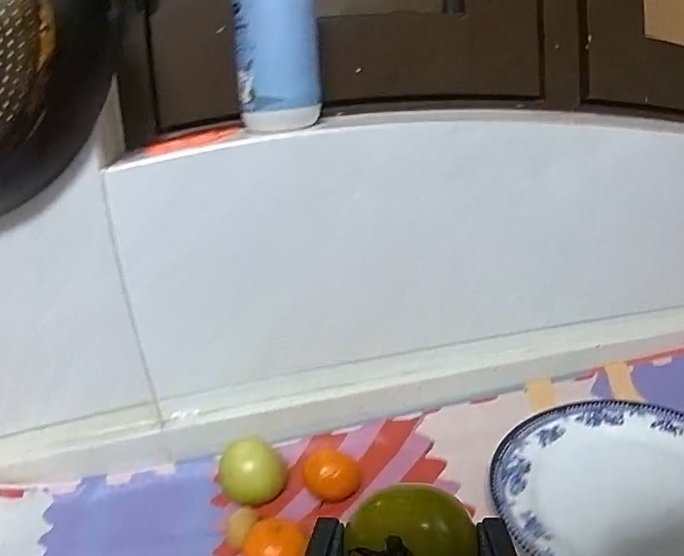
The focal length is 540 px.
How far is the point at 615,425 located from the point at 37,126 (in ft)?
1.566

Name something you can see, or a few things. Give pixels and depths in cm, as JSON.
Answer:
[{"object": "pump bottle", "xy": [276, 38], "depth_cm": 34.7}]

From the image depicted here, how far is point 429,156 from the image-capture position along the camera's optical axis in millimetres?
387

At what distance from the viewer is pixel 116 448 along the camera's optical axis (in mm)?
391

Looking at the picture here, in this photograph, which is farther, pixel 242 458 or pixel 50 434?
pixel 50 434

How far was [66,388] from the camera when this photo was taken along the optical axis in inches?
15.10

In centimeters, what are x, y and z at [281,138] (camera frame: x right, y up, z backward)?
(-4.3, 9.7, -36.4)

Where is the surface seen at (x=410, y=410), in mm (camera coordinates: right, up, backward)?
(56, -108, -430)

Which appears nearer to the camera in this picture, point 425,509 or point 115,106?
point 425,509

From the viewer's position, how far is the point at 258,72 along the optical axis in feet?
1.171

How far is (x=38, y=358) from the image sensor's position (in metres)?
0.372

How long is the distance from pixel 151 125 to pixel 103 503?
29.9 cm

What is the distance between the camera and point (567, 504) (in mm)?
317

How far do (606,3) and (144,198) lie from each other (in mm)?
443

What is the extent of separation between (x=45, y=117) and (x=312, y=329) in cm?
25.1

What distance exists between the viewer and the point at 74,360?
1.244ft

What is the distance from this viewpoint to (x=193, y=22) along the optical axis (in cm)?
38.6
